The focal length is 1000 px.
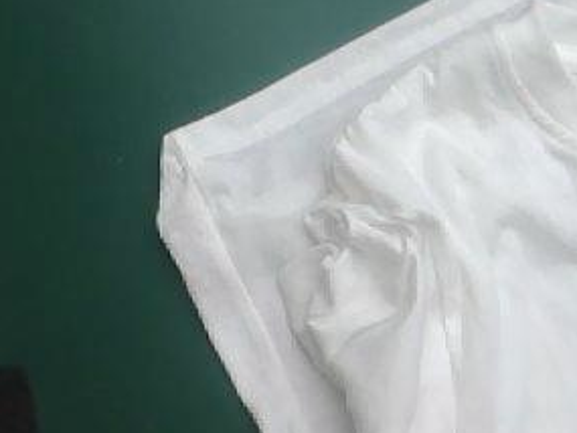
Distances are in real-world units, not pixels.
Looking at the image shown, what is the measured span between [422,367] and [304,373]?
1.94 inches

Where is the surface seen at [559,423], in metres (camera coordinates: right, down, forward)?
(0.101, 0.077, 0.373)

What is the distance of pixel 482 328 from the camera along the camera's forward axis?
370 mm

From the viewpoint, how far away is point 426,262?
0.372 m

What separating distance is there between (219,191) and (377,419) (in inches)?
4.48

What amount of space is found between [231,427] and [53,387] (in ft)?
0.234

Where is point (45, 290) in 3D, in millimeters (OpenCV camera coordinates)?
(-97, 29, 406)

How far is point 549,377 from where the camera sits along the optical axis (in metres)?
0.378

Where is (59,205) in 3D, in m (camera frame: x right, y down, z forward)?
(-0.093, -0.005, 0.413)

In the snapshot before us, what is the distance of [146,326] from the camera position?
400 millimetres

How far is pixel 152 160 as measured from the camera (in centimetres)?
41.5

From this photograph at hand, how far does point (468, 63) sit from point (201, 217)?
12.6 cm

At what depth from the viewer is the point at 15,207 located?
1.359ft

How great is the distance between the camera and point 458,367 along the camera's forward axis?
0.367 m

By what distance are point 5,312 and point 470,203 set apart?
18.9cm

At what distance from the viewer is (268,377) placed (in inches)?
15.30

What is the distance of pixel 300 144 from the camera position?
0.411 m
